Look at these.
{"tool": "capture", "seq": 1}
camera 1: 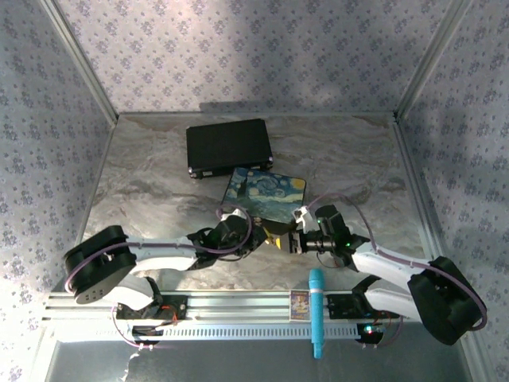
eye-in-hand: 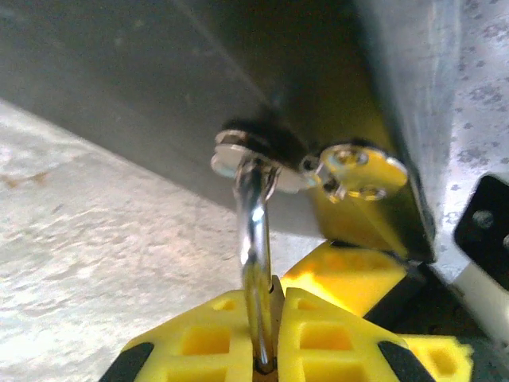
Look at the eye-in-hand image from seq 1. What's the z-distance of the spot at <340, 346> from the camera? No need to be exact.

~65 millimetres.

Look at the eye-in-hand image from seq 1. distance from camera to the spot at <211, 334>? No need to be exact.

~70 millimetres.

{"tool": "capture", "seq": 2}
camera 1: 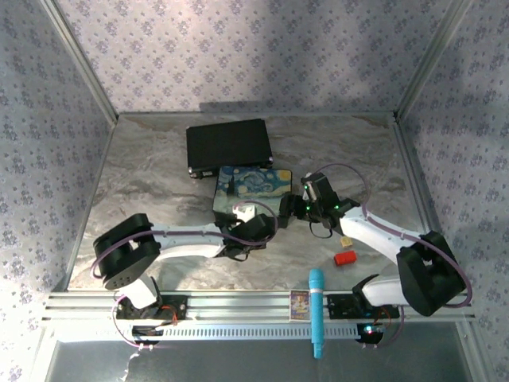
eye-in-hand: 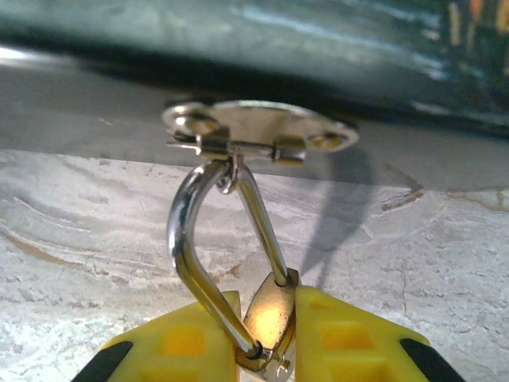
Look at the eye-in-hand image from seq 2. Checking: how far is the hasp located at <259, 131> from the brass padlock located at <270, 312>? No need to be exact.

~59 millimetres.

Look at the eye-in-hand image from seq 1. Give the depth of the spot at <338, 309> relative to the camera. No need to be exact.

~77 millimetres.

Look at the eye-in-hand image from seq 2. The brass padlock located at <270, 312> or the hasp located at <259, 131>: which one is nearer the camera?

The hasp.

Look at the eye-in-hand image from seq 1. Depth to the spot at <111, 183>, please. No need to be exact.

~117 millimetres.

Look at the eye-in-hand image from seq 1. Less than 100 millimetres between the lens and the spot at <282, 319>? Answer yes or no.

Yes.

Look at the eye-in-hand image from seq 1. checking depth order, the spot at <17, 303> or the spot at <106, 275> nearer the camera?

The spot at <17, 303>.

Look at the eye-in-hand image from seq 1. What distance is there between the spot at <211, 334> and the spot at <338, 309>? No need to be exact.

~31 millimetres.

